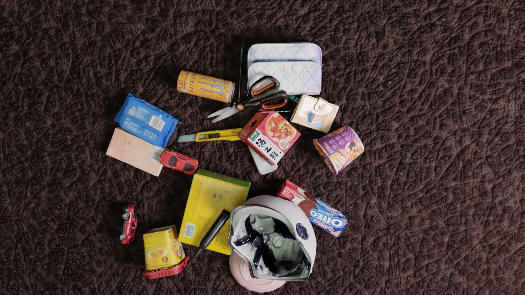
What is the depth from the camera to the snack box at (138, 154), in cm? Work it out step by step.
Opposite edges: (110, 142), (162, 165)
True size across the view ≈ 16.1 cm
Size in the image = sqrt((162 - 110)^2 + (165 - 142)^2) = 57 px
Focal length ≈ 380 px
Depth = focal length * true size / size in the image = 380 * 16.1 / 57 = 107.3 cm
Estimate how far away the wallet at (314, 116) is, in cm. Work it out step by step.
Opposite edges: (296, 106), (334, 118)
True size across the view ≈ 10.6 cm
Size in the image = sqrt((334 - 296)^2 + (118 - 106)^2) = 40 px
Depth = focal length * true size / size in the image = 380 * 10.6 / 40 = 100.7 cm
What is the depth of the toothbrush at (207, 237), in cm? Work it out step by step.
Opposite edges: (228, 211), (184, 271)
True size across the view ≈ 20.4 cm
Size in the image = sqrt((228 - 184)^2 + (271 - 211)^2) = 74 px
Depth = focal length * true size / size in the image = 380 * 20.4 / 74 = 104.8 cm
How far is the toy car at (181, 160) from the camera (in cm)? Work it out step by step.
Opposite edges: (160, 155), (197, 168)
True size across the view ≈ 10.9 cm
Size in the image = sqrt((197 - 160)^2 + (168 - 155)^2) = 39 px
Depth = focal length * true size / size in the image = 380 * 10.9 / 39 = 106.2 cm
